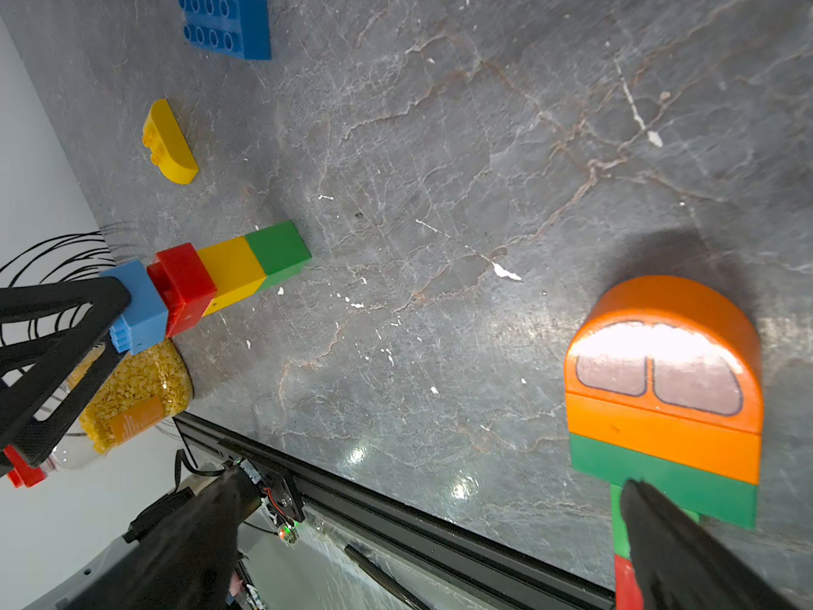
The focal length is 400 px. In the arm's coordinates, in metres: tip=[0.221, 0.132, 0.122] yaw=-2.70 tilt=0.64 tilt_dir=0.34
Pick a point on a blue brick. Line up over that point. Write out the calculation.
Blue brick: at (228, 20)
Going straight down, the gripper lands at: (587, 311)
Error right in the picture ≈ -0.221 m
Error up in the picture ≈ 0.123 m
Picture right, in the arm's axes = (cos(yaw), sin(yaw)) = (cos(-2.70), sin(-2.70)) = (-0.904, -0.427)
Picture up, in the arm's axes = (-sin(yaw), cos(yaw)) = (0.427, -0.904)
Move = error right × picture right + error up × picture up = -0.221 × (-0.904, -0.427) + 0.123 × (0.427, -0.904) = (0.252, -0.017) m
Target = tip + move = (0.221, 0.132) + (0.252, -0.017) = (0.473, 0.115) m
Distance to move = √(0.252² + (-0.017)²) = 0.253 m
Lined up before the move (within 0.02 m)? 0.253 ≥ 0.02, so no
